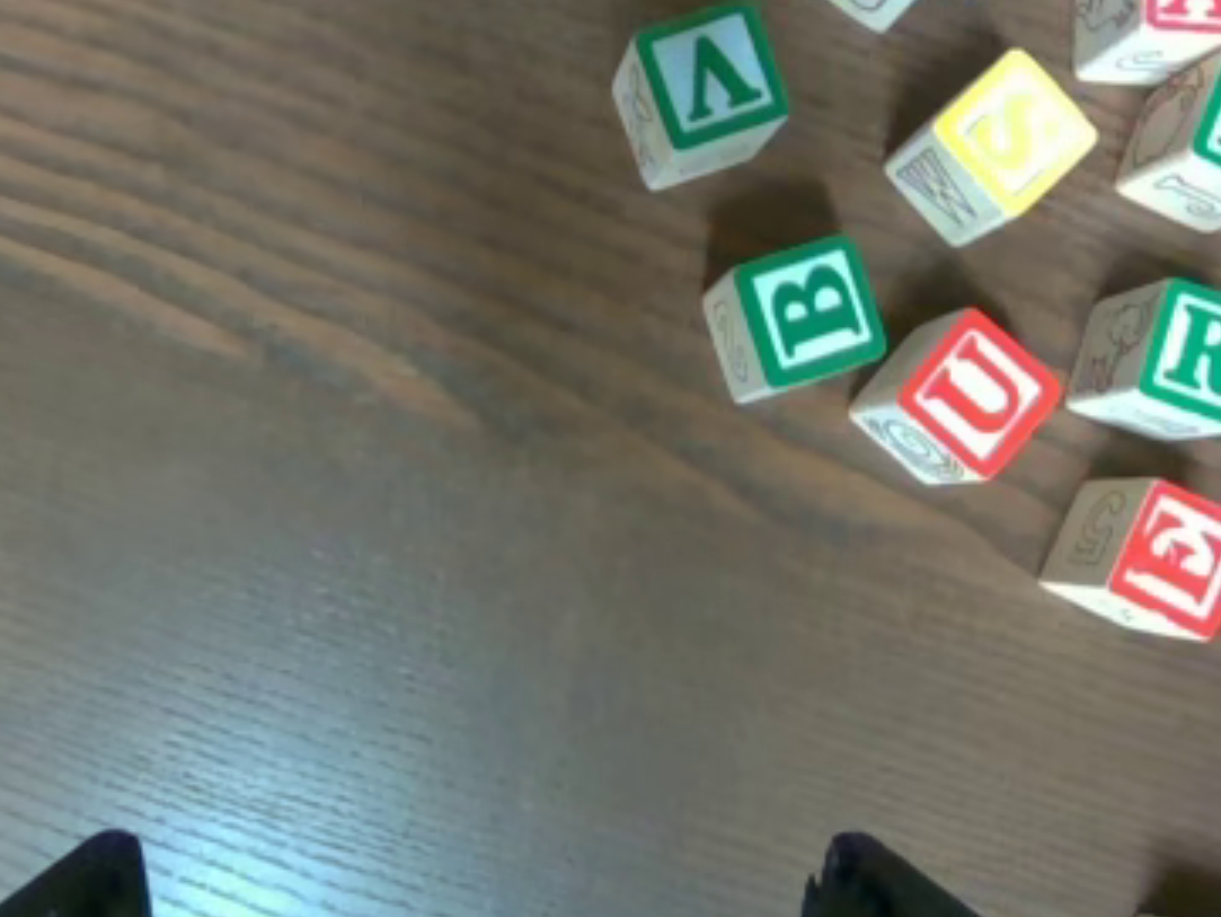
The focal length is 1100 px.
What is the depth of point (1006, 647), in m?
0.285
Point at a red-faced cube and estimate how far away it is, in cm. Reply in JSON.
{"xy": [955, 404], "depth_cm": 25.5}
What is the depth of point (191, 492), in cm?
27.8
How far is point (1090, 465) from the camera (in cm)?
28.6
